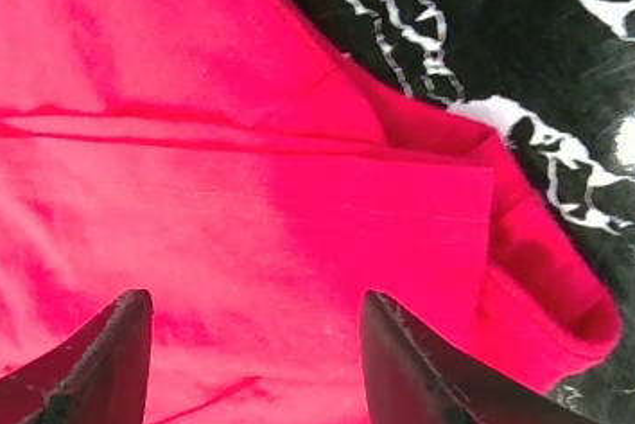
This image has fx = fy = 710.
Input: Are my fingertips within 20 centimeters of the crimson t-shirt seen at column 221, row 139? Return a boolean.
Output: True
